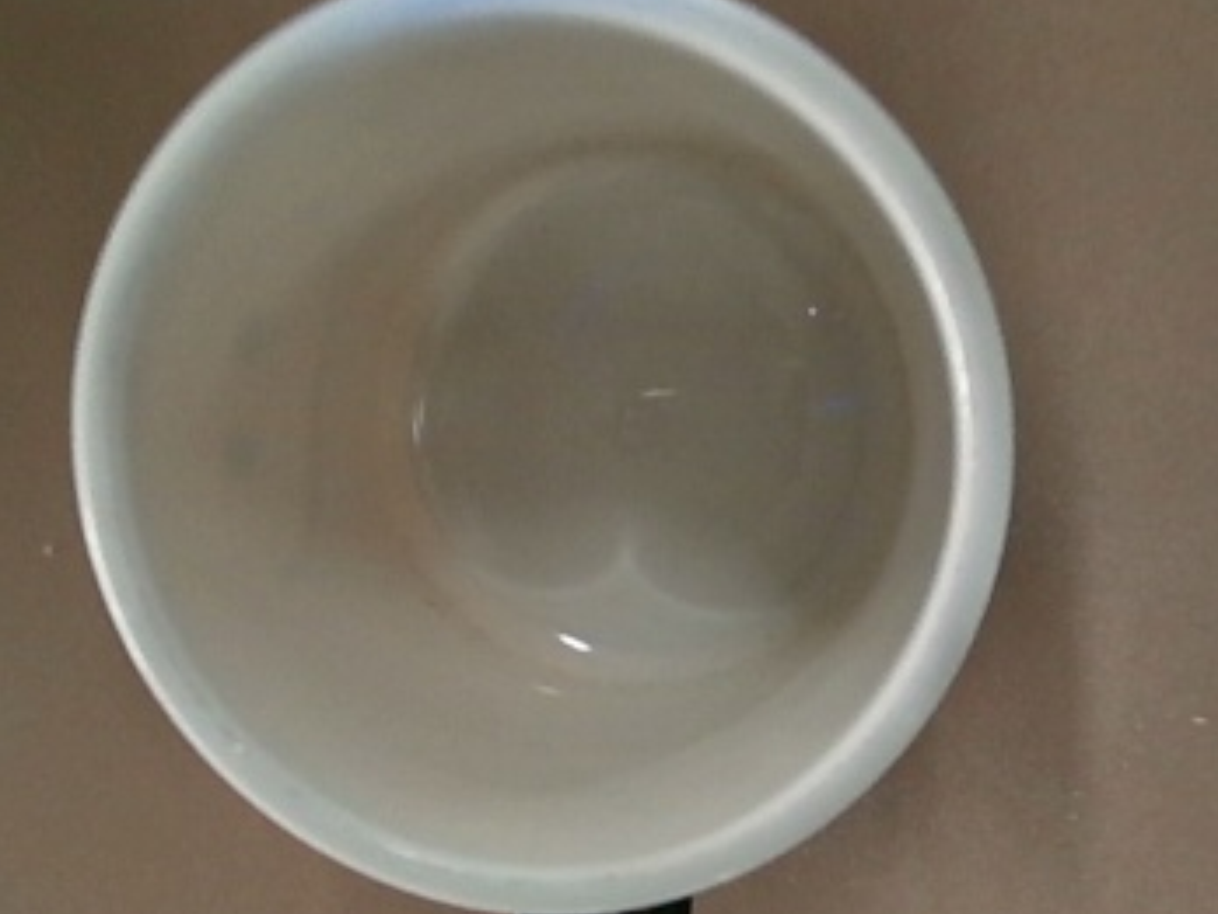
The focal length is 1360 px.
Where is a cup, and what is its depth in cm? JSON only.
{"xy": [547, 379], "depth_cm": 22.1}
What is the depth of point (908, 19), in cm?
20.9
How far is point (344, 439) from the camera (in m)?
0.213
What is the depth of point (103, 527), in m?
0.141
